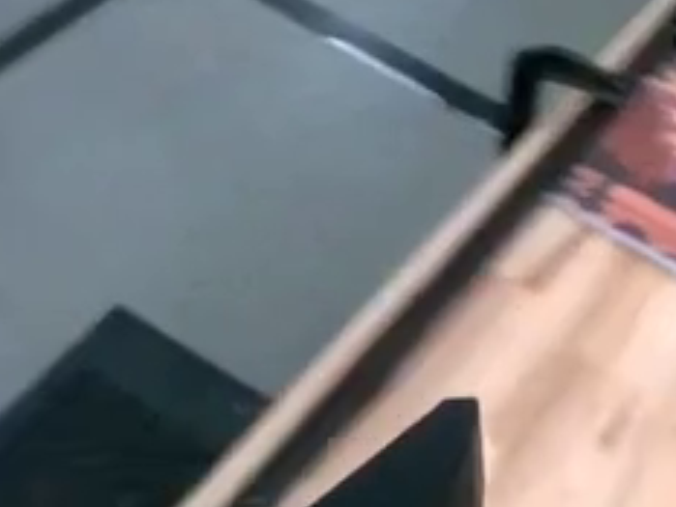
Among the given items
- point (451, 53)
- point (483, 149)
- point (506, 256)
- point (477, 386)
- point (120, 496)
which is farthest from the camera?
point (451, 53)

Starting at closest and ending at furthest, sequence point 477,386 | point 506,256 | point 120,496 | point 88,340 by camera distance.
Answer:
point 477,386 → point 506,256 → point 120,496 → point 88,340

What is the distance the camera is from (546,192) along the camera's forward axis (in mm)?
726

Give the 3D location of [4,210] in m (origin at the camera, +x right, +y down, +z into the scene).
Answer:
(-0.621, -0.082, 1.952)

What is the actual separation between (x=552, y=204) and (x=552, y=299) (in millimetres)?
88

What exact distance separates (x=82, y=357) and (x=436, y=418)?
0.94 m

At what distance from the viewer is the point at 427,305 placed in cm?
66.7

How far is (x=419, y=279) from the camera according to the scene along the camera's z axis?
0.67 m

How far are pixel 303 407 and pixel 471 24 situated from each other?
68.94 inches

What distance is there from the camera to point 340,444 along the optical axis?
24.41 inches

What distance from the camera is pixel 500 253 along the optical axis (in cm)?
70.0

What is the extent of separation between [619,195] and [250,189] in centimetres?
128.7

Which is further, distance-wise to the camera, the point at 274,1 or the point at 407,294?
the point at 274,1

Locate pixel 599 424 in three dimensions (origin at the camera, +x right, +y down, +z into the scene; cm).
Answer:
(17.5, 11.5, 61.0)

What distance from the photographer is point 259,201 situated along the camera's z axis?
191.9 centimetres

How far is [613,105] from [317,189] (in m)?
1.19

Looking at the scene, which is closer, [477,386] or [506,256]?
[477,386]

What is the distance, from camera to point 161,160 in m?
2.00

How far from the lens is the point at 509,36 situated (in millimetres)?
2180

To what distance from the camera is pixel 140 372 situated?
0.98 m

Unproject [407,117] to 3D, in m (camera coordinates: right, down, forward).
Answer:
(0.156, -0.293, 2.038)

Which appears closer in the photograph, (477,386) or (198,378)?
(477,386)

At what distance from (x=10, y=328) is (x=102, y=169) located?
15.29 inches
